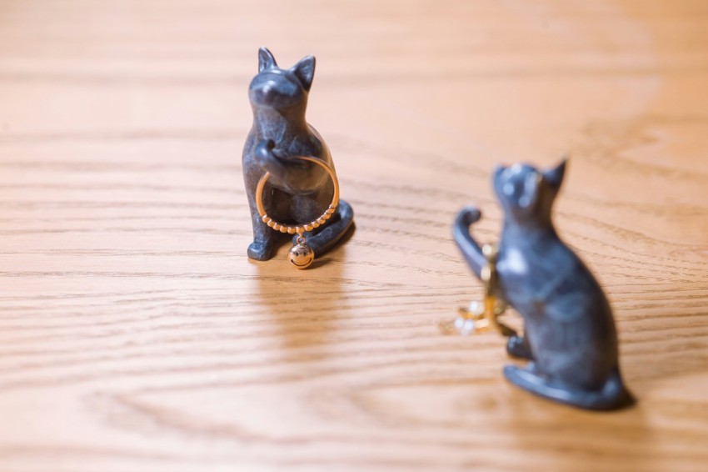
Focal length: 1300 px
Looking at the beaded gold ring at (301, 247), how wide is it? Use a full sentence. Answer: To fit around the beaded gold ring at (301, 247), the fingers should spread 1.7 cm.
I want the one farther from the camera, the cat figurine at (548, 295) or the beaded gold ring at (301, 247). Use a full sentence. Answer: When the cat figurine at (548, 295) and the beaded gold ring at (301, 247) are compared by camera distance, the farther is the beaded gold ring.
I wonder which is bigger, the cat figurine at (548, 295) or the beaded gold ring at (301, 247). Use a full sentence. Answer: Out of the cat figurine at (548, 295) and the beaded gold ring at (301, 247), the one that is bigger in person is the cat figurine.
If you stretched a string from the cat figurine at (548, 295) straight to the beaded gold ring at (301, 247), how long would it be? Use a full sentence. Answer: The vector from the cat figurine at (548, 295) to the beaded gold ring at (301, 247) has a length of 7.4 cm.
